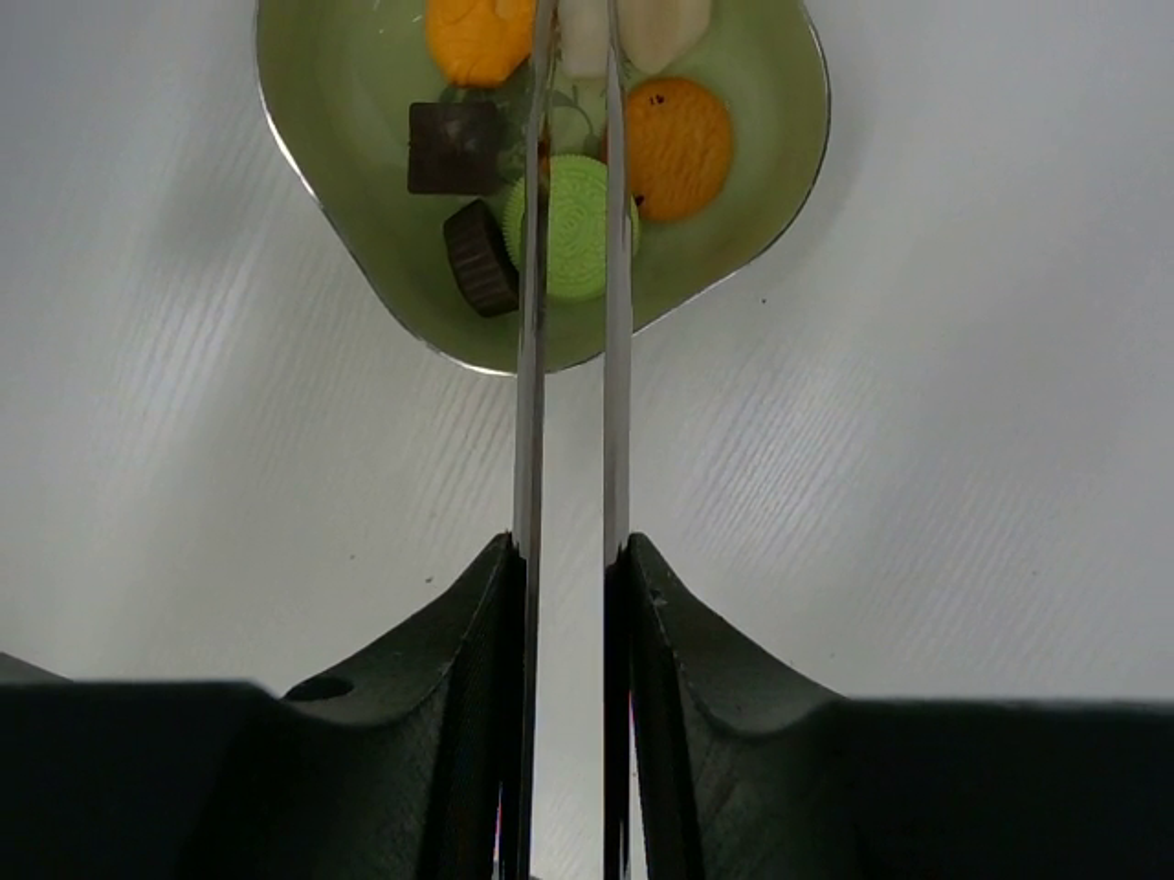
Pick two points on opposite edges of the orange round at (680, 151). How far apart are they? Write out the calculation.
Actual span ≈ 4.1 cm
Endpoints: (677, 77), (683, 216)
Apparent span = √((683 − 677)² + (216 − 77)²) = 139 px
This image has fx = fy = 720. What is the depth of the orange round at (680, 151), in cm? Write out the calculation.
Depth = focal length × actual span ÷ apparent span = 720 × 4.1 ÷ 139 = 21.2 cm
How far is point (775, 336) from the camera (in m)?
0.25
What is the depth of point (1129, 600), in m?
0.27
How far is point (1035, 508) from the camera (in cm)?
26.0
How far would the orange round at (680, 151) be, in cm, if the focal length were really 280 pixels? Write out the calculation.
Depth = focal length × actual span ÷ apparent span = 280 × 4.1 ÷ 139 = 8.3 cm
